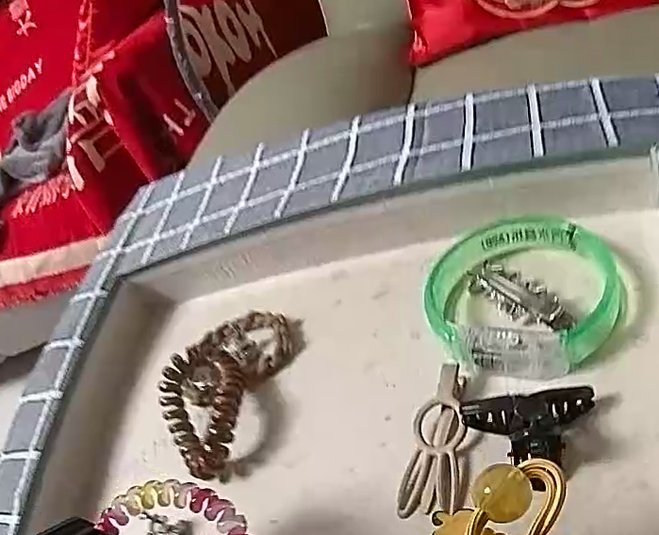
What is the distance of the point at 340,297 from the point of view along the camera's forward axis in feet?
0.87

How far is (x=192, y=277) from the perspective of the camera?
0.32m

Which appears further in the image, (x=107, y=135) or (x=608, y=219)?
(x=107, y=135)

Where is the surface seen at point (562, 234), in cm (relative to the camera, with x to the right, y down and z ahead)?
(9.2, -1.6, 22.2)

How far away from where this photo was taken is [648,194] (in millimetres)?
217

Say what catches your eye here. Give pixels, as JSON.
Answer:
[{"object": "yellow bead tie", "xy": [497, 533]}]

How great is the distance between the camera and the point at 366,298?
257mm

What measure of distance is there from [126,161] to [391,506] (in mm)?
810

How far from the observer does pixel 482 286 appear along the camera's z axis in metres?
0.23

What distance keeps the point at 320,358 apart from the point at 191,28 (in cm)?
85.9

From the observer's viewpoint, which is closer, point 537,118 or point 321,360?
point 321,360

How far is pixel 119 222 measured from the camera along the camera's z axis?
1.546 ft

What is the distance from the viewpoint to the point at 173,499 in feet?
0.57

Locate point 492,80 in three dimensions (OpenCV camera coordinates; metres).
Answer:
(0.162, -0.209, 0.593)

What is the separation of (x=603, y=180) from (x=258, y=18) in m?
1.06

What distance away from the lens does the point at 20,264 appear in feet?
3.61

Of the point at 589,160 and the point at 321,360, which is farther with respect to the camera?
the point at 321,360

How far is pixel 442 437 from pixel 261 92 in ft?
1.94
